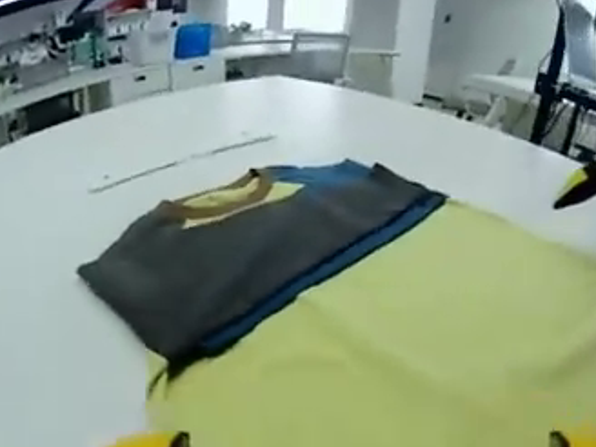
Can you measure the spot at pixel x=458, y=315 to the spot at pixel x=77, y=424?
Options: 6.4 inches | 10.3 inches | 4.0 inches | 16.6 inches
10.3 inches
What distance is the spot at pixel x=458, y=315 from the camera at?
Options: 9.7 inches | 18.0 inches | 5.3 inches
9.7 inches
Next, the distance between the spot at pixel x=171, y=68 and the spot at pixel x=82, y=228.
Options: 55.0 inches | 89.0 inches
89.0 inches
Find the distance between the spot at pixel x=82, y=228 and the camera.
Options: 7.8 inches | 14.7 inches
14.7 inches
